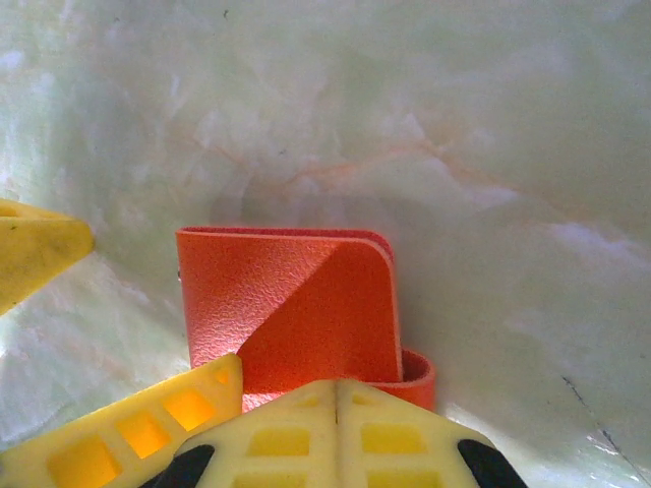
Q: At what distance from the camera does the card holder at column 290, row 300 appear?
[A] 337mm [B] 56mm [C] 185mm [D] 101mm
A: D
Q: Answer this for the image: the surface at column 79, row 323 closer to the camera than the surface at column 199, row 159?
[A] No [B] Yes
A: A
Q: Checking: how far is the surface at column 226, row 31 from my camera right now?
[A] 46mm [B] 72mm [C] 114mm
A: C
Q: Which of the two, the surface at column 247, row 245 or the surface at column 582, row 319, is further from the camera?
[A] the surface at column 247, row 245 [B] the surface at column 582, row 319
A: A
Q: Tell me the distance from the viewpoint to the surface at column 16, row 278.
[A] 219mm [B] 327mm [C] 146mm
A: C
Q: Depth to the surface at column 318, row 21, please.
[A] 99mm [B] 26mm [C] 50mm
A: A
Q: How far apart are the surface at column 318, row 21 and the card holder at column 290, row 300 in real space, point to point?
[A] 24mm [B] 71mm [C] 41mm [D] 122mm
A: B
